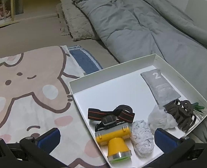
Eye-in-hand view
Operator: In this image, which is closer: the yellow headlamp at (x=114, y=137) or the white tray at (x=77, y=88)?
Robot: the yellow headlamp
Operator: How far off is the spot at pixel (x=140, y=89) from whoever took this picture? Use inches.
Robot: 16.7 inches
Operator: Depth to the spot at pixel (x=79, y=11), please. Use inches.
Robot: 29.8 inches
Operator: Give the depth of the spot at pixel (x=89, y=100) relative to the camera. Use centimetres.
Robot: 39.5 centimetres
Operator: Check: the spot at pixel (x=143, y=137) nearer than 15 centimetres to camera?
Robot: no
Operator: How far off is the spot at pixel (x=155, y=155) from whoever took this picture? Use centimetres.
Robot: 28.3 centimetres
